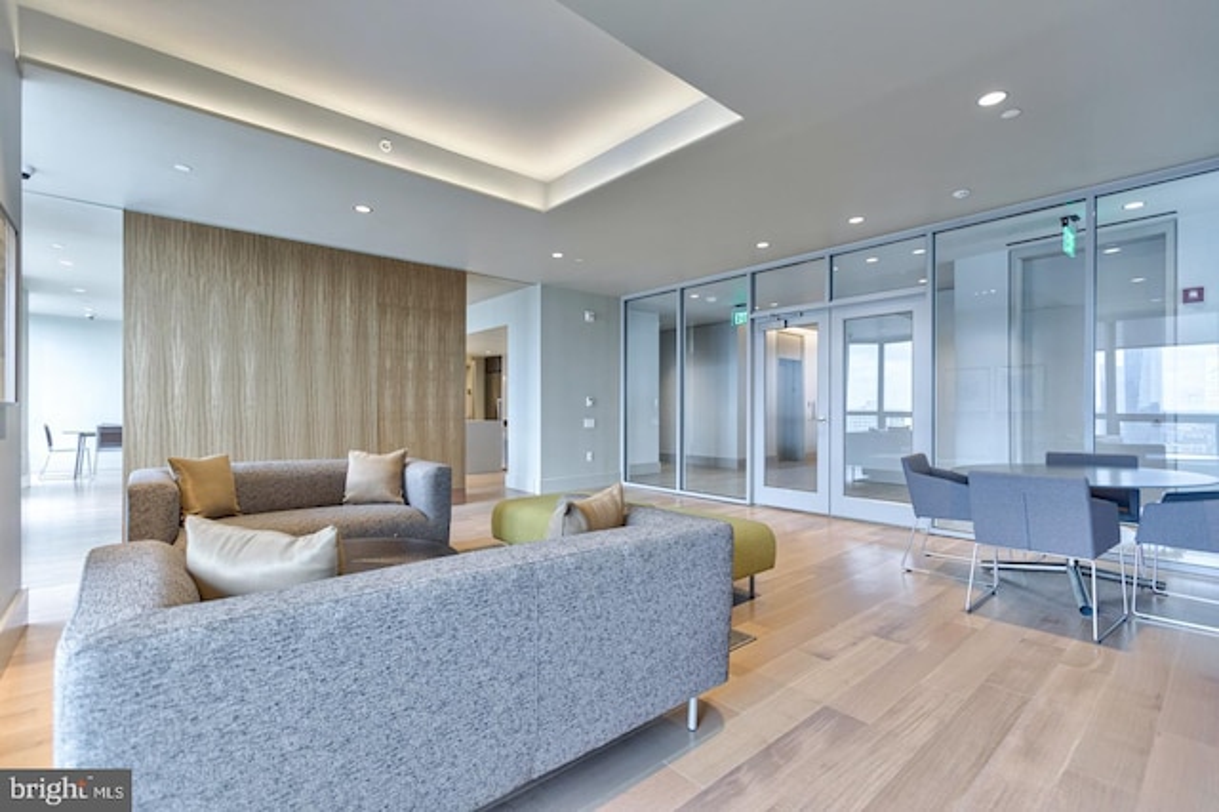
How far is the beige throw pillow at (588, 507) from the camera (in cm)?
199.5
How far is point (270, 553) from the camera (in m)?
1.34
